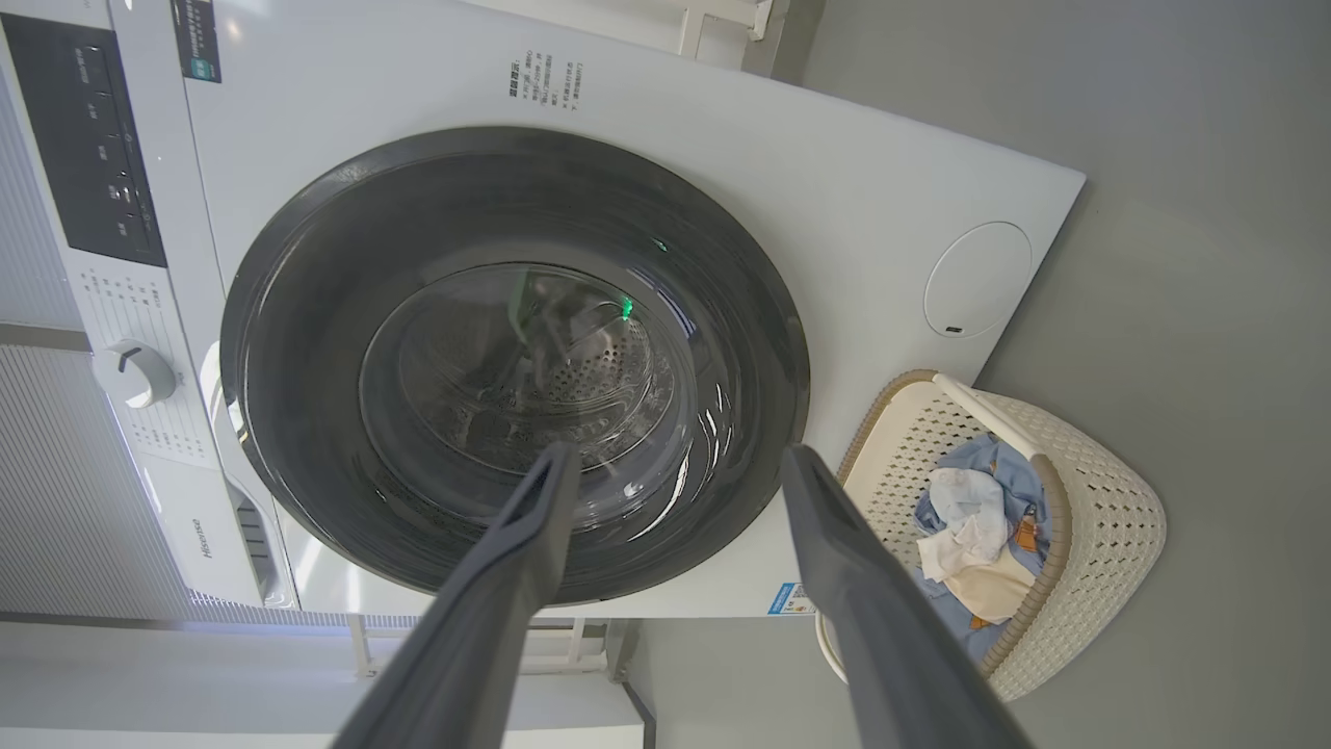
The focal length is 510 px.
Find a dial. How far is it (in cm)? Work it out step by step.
Position in the image: (133, 371)
Endpoints: (121, 340), (147, 406)
Size in pixels = √((147 - 121)² + (406 - 340)²) = 71 px
Actual size ≈ 5.2 cm
Depth = focal length · actual size / size in pixels = 510 · 5.2 / 71 = 37.4 cm
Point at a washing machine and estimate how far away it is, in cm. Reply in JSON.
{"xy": [852, 176], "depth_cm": 37.5}
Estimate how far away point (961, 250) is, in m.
0.42
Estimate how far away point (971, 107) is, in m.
0.56
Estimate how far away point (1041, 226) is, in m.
0.42
